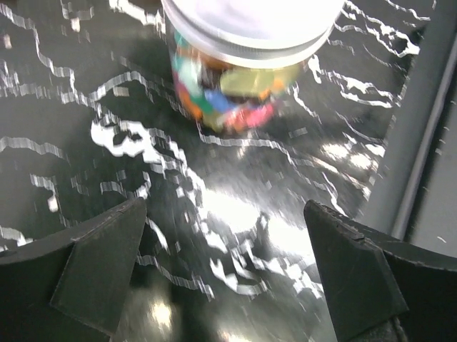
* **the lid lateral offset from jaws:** Right: 1.0 centimetres.
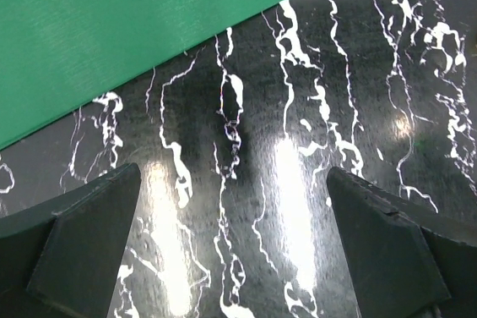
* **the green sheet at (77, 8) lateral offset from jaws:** Left: 12.5 centimetres.
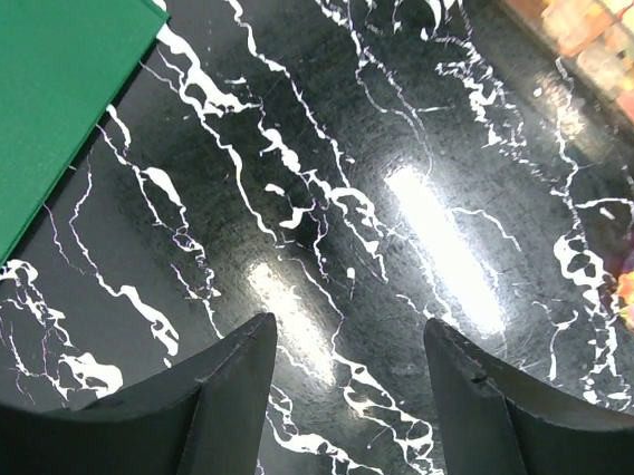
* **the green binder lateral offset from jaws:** Left: 15.3 centimetres.
